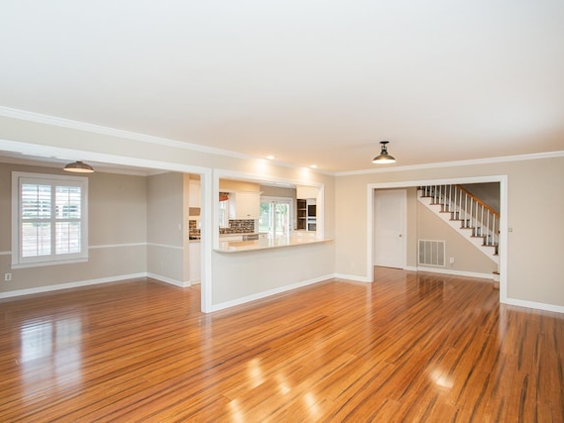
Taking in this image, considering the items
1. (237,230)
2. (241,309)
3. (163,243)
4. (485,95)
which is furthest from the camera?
(237,230)

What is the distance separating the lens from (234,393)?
268 cm

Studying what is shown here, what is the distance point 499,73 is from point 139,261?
7396 millimetres

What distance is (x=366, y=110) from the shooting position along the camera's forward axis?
9.91 feet

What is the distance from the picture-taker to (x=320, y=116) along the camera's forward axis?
10.6ft

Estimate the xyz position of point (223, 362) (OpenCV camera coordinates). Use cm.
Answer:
(-59, 152, 325)

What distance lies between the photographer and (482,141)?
13.9 feet

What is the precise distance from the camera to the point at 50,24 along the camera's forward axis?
1.69m

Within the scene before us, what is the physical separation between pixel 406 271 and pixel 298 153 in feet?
15.9

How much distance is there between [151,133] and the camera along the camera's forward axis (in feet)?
13.0

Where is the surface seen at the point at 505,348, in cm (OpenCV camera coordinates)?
(250, 153, 360)

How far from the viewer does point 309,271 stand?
6.76m

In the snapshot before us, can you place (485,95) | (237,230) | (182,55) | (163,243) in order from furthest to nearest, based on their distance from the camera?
(237,230) → (163,243) → (485,95) → (182,55)

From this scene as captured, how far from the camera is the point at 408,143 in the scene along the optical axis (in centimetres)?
434

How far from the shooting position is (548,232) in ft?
16.4

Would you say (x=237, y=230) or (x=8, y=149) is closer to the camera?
(x=8, y=149)

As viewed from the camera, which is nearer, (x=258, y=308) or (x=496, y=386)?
(x=496, y=386)

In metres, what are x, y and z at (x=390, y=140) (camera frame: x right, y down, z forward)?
(1.40, -0.92, 4.17)

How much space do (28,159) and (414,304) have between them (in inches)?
281

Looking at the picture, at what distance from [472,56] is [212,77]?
1.73 meters

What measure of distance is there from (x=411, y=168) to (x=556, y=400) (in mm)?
4436

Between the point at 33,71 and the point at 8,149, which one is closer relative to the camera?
the point at 33,71

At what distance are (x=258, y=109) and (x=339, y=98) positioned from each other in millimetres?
775
